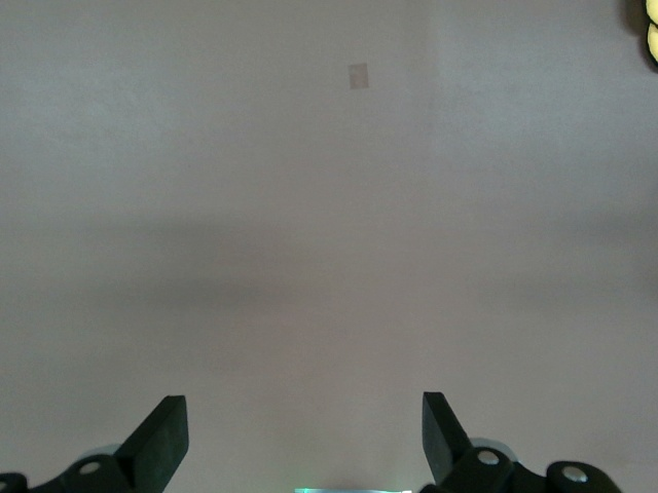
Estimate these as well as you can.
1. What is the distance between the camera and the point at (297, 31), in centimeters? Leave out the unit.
49.2
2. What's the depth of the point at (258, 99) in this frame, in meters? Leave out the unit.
0.512
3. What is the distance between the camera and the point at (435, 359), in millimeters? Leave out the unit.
591
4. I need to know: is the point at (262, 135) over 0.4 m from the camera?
yes
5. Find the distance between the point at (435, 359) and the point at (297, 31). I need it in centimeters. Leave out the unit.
48.8
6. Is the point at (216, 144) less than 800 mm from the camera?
yes
